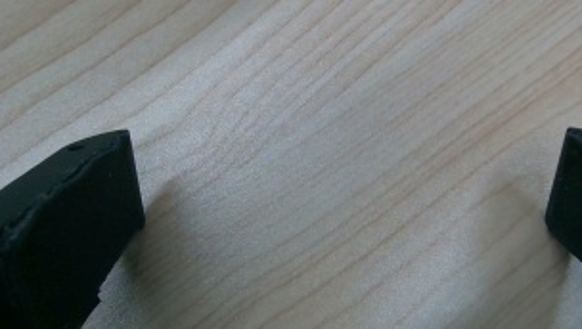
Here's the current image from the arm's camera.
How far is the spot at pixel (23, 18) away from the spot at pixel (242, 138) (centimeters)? 7
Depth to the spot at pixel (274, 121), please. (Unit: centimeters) 11
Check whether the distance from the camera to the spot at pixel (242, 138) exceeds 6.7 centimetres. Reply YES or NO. YES
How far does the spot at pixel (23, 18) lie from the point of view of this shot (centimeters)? 12
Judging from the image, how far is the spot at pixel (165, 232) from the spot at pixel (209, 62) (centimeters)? 5
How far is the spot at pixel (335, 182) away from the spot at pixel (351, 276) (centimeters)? 2
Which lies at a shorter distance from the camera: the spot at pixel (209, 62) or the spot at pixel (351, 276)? spot at pixel (351, 276)
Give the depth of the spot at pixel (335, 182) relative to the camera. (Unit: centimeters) 10
